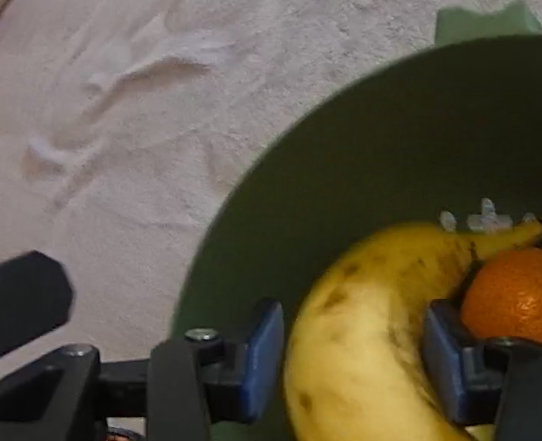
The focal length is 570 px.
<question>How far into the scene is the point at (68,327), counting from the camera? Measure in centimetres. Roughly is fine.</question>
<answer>36 cm.</answer>
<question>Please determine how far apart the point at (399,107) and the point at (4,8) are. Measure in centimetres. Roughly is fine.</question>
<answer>81 cm.</answer>
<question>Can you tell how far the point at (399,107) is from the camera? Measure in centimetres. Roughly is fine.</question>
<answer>18 cm.</answer>
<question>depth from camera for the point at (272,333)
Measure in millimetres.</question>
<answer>124 mm.</answer>
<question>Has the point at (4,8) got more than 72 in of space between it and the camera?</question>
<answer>No.</answer>
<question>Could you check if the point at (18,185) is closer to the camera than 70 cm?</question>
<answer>Yes.</answer>
